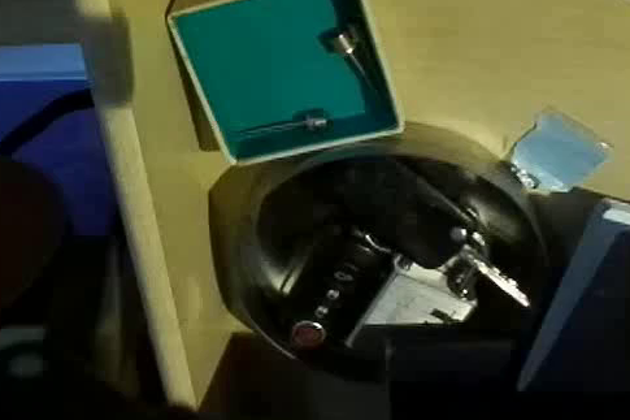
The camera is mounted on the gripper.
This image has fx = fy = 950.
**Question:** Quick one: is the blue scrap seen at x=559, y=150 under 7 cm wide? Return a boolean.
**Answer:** True

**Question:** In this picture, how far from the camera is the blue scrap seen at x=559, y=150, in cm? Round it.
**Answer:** 37 cm.

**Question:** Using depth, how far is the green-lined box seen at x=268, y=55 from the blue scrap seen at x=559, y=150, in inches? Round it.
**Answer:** 5 in.

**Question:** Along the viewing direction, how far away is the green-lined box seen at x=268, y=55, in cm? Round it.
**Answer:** 37 cm.

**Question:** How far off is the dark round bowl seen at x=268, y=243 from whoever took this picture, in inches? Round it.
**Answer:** 17 in.

